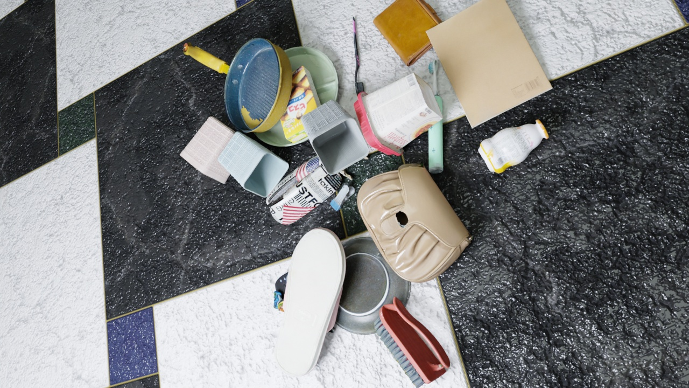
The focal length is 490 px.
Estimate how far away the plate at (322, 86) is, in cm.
107.3
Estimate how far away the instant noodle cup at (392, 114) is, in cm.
89.6
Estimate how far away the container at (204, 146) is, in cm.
109.4
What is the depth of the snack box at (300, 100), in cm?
102.5
